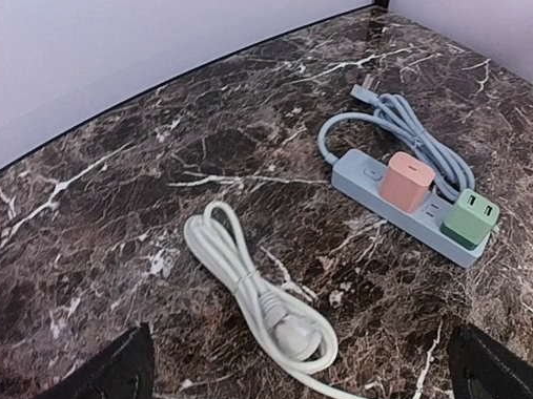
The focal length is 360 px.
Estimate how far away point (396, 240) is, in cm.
34.1
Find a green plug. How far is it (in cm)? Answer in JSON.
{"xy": [472, 216], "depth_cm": 28.1}
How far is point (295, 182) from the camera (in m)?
0.384
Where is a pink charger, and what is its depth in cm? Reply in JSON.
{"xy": [409, 177], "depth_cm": 30.6}
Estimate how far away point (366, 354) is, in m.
0.260
